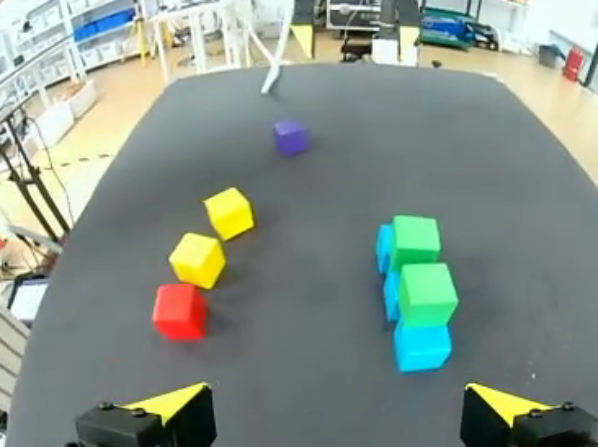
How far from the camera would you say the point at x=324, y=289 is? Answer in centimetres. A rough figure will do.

Maybe 27 cm.

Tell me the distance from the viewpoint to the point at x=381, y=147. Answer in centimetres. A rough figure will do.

The camera is 40 cm from the point at x=381, y=147.

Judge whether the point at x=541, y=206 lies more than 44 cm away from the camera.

No.

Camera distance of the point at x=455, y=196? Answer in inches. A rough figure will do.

The point at x=455, y=196 sits about 13 in away.

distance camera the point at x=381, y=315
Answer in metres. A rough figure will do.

It's about 0.24 m away.

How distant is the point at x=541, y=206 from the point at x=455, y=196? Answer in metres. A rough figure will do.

Around 0.11 m, point to point.

